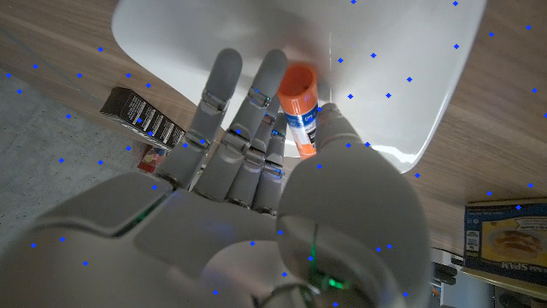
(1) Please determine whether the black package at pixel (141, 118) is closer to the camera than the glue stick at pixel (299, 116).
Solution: no
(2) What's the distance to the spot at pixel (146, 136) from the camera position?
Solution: 32.7 centimetres
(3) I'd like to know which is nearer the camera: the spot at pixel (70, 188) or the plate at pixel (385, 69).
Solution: the plate at pixel (385, 69)
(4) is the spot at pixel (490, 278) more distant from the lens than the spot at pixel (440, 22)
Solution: yes
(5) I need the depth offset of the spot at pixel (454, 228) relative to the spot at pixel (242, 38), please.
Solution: 27.0 centimetres
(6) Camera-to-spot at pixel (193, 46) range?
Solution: 13.2 centimetres
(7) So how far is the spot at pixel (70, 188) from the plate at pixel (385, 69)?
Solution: 96.4 centimetres
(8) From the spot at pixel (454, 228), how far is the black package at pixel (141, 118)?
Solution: 61.7 centimetres
